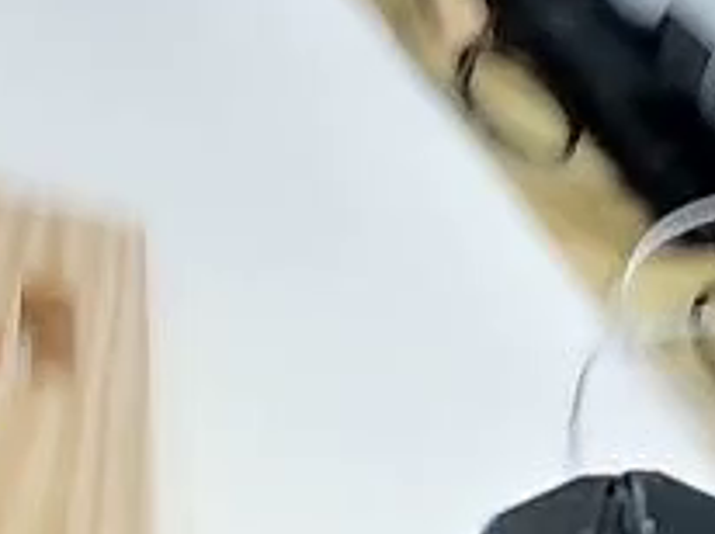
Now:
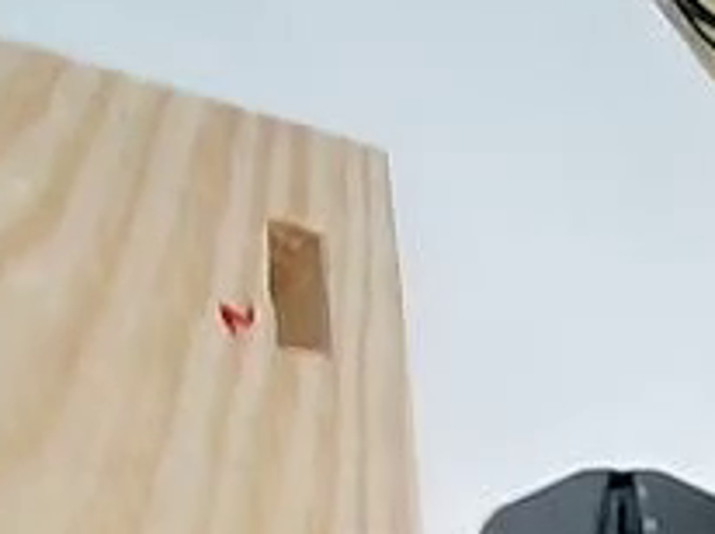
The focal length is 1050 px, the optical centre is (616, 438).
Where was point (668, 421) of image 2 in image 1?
[419, 476]
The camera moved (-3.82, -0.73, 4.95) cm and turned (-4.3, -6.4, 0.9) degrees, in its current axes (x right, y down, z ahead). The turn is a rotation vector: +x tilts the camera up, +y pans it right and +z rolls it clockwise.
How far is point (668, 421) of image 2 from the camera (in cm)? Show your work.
Same point in image 1: (419, 476)
Lens distortion: small
With the camera's turn undone = (419, 476) rotated by (4.3, 6.4, -0.9) degrees = (538, 399)
Shift in x = 538 - 668 = -130 px
Pixels from centre = 538 - 616 = -78 px
Depth = (focal length × move right - pixels from centre × move ahead) / shift = (1050 × (-3.82) - (-78) × 4.95) / (-130) = (-4011 - (-386.1)) / (-130) = -3624.9 / (-130) = 27.9 cm
